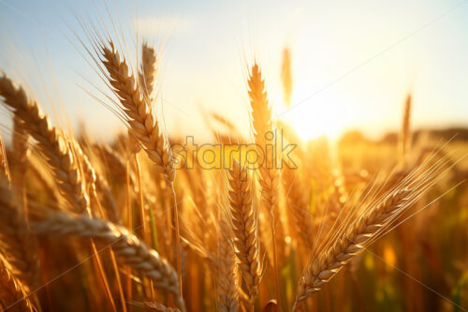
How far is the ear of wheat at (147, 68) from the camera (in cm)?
47.8
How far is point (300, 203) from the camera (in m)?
0.464
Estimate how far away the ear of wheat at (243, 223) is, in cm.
38.7
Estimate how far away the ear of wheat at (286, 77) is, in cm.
61.1
